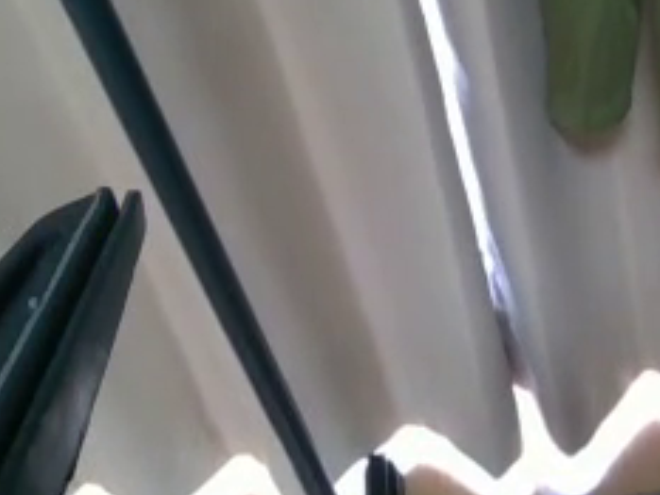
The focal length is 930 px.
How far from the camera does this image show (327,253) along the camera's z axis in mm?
848

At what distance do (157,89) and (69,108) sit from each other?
3.46 inches

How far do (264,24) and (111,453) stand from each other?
489mm

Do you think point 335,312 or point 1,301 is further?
point 335,312

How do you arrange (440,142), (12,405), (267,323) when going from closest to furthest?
1. (12,405)
2. (440,142)
3. (267,323)

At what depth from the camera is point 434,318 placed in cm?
83.8

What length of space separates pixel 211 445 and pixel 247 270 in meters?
0.29

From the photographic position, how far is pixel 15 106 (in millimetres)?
712

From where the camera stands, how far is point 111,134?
751 millimetres

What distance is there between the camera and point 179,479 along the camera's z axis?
1.01 metres

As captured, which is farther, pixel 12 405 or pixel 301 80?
pixel 301 80

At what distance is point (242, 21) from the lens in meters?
0.69

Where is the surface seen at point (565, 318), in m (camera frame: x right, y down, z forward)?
(0.211, 0.063, 0.824)

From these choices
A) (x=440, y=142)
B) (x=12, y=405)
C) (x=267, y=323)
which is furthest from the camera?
(x=267, y=323)

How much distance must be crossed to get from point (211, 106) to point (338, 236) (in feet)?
0.61

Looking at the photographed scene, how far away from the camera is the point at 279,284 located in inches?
32.77

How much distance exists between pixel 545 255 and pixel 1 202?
435mm

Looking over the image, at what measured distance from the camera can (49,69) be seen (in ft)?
2.32

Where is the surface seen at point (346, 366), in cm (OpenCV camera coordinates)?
(1.7, 11.8, 93.4)

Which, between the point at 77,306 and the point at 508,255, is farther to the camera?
the point at 508,255

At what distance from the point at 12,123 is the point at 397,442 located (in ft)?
1.73

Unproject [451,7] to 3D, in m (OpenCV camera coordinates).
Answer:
(0.082, -0.162, 0.623)

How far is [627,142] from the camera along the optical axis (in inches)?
28.35
